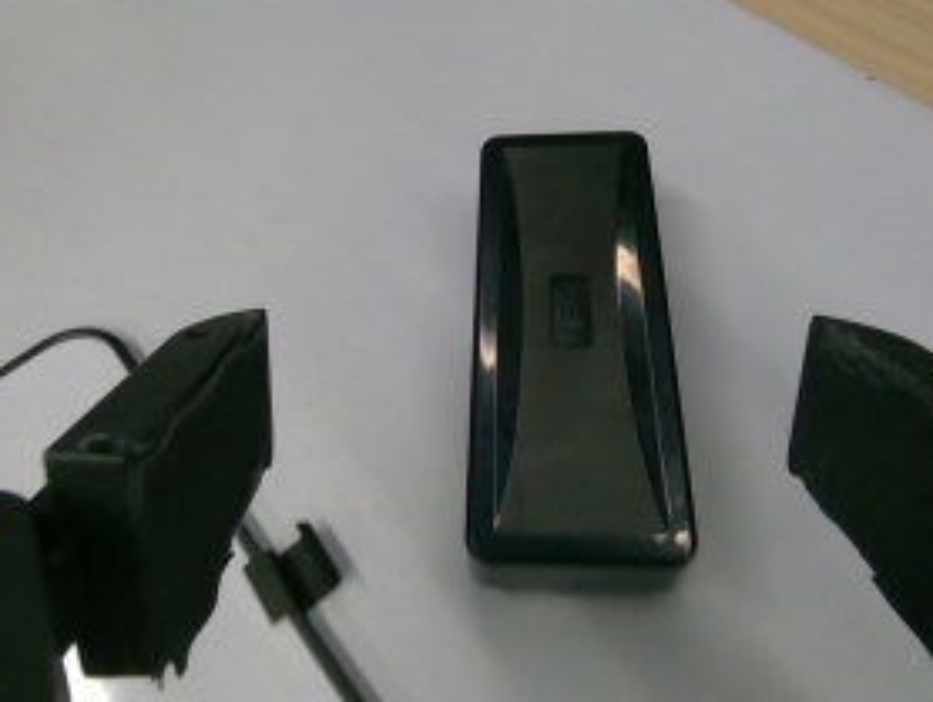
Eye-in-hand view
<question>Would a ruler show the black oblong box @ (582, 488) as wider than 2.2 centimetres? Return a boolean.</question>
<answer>True</answer>
